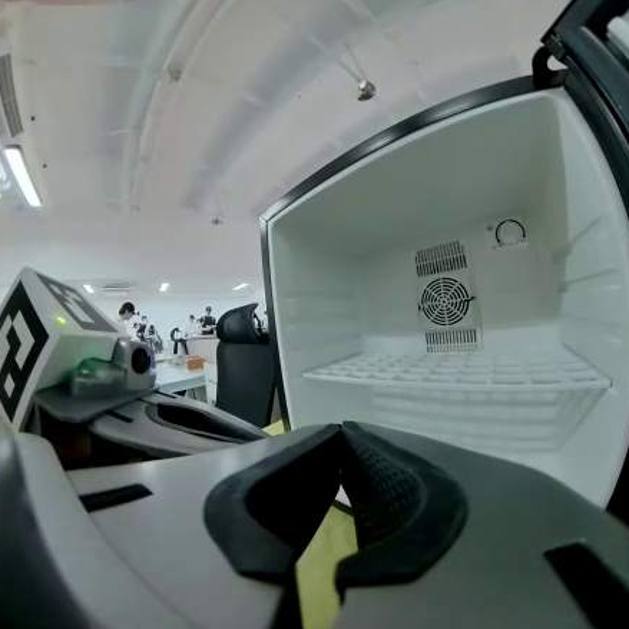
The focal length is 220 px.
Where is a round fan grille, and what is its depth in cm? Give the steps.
Pixel: (447, 300)
Endpoints: (428, 319), (462, 284)
Span in the image = sqrt((462 - 428)^2 + (319 - 284)^2) = 49 px
Physical span: about 8.3 cm
Distance from the camera = focal length * physical span / span in the image = 220 * 8.3 / 49 = 37.3 cm
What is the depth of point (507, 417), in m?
0.282
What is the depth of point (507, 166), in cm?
17.8
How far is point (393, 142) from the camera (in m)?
0.172
